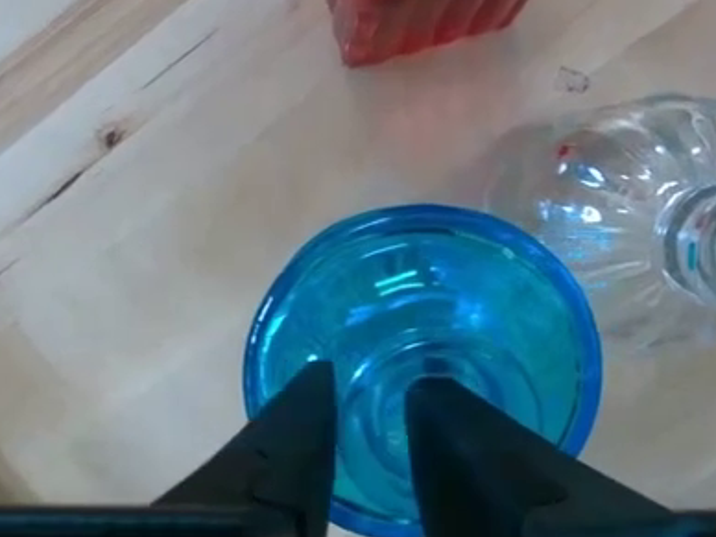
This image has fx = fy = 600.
Operator: Measure the surface at (309, 357) to the surface at (54, 464), straight line.
A: 140mm
B: 88mm
Robot: A
Operator: Let me know the depth of the surface at (17, 469).
A: 124mm
B: 321mm
C: 77mm
D: 199mm
Robot: D
Operator: What depth does the camera see the surface at (369, 187) at?
A: 272mm
B: 576mm
C: 396mm
D: 187mm
Robot: D
Operator: Who's closer to the camera, the surface at (237, 190) or the surface at (309, 357)?
A: the surface at (309, 357)
B: the surface at (237, 190)
Robot: A
Operator: what is distance of the surface at (353, 270) to the camera
A: 48mm
B: 113mm
C: 74mm
D: 31mm
Robot: B
